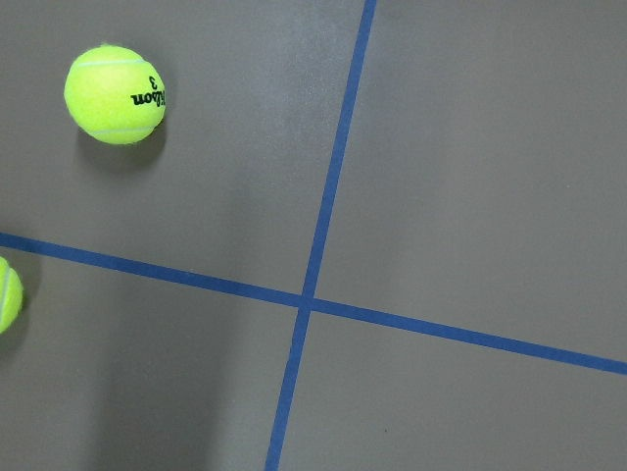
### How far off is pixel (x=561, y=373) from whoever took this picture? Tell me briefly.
Along the camera's viewing axis, pixel (x=561, y=373) is 37.3 cm out.

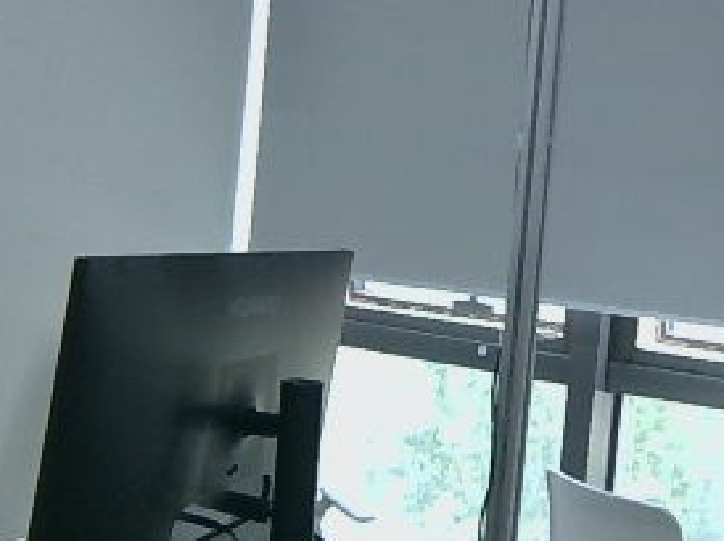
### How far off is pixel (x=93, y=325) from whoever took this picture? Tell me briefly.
Along the camera's viewing axis, pixel (x=93, y=325) is 92.0 cm out.

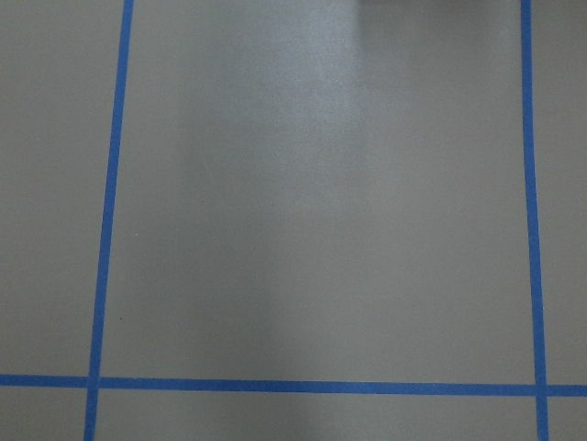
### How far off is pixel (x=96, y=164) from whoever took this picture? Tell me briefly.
Along the camera's viewing axis, pixel (x=96, y=164) is 41.1 cm out.

